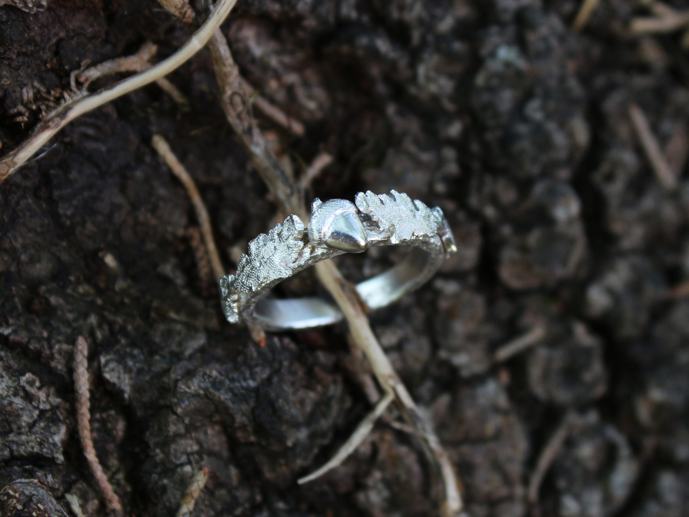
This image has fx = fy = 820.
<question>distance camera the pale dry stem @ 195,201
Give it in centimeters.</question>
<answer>8.1</answer>
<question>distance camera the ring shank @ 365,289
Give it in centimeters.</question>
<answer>8.7</answer>
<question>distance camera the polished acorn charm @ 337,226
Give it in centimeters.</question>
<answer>6.9</answer>
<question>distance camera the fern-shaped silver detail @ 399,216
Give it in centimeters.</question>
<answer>7.3</answer>
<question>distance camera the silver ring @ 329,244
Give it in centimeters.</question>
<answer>6.9</answer>
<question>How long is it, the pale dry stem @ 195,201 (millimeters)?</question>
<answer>15</answer>
